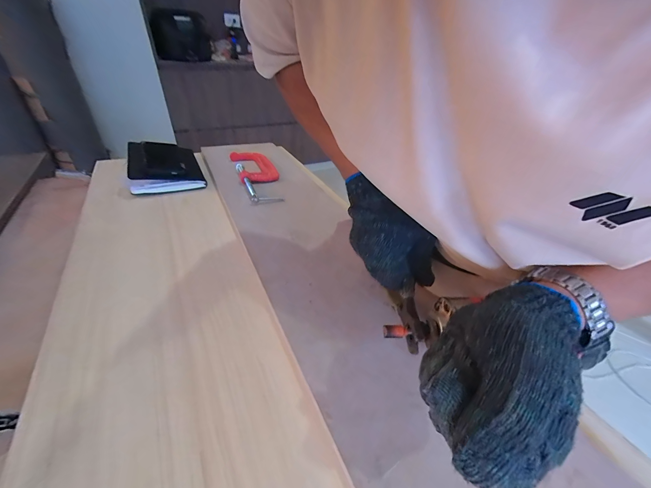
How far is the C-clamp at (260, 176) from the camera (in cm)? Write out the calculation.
Edge pixels: (230, 153), (284, 200)
Physical span ≈ 16.8 cm
Span in pixels = sqrt((284 - 230)^2 + (200 - 153)^2) = 72 px
Focal length ≈ 280 px
Distance = focal length * physical span / span in pixels = 280 * 16.8 / 72 = 65.3 cm
